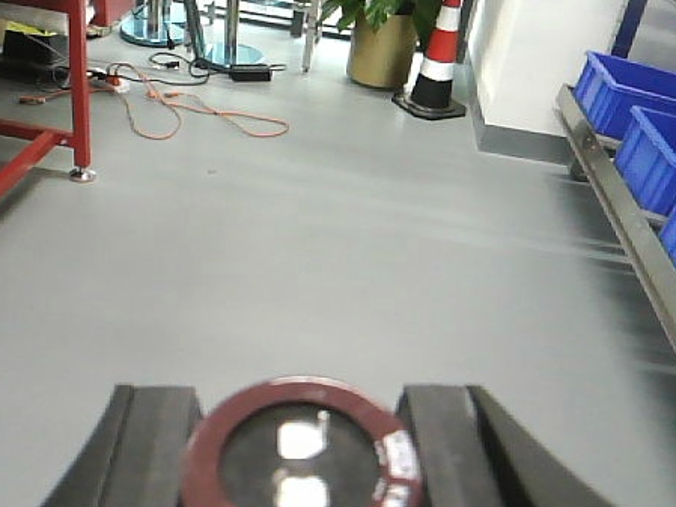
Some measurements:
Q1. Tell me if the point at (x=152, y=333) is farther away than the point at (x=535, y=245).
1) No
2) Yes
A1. 1

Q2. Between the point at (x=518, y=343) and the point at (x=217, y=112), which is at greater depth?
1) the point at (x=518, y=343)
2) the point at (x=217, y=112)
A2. 2

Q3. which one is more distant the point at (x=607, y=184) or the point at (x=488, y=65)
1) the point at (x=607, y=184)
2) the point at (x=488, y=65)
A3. 2

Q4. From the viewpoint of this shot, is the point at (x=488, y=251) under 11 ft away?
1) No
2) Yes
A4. 2

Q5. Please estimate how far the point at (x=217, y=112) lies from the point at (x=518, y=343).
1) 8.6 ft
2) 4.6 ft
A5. 2

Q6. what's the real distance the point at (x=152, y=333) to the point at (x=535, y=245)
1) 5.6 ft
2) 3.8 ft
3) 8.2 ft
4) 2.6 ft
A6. 2

